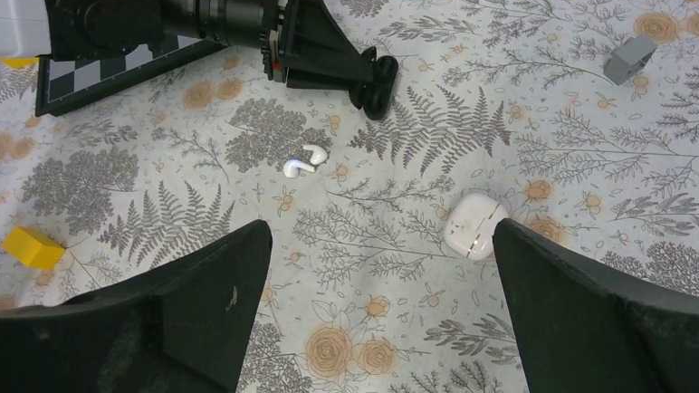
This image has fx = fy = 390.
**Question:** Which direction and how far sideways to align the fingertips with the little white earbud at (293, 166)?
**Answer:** Left 8.8 centimetres.

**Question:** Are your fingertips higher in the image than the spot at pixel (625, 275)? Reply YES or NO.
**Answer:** YES.

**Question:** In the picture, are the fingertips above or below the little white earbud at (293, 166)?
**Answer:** Below.

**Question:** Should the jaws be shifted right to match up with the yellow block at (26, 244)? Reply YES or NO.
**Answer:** NO.

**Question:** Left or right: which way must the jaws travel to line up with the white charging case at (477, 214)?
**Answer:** Right.

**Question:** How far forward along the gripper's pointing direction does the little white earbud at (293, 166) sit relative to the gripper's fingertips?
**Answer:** About 17.7 centimetres.

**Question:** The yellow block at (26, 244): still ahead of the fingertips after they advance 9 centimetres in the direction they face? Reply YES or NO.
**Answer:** YES.

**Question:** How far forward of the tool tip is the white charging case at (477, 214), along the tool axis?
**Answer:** About 10.4 centimetres.

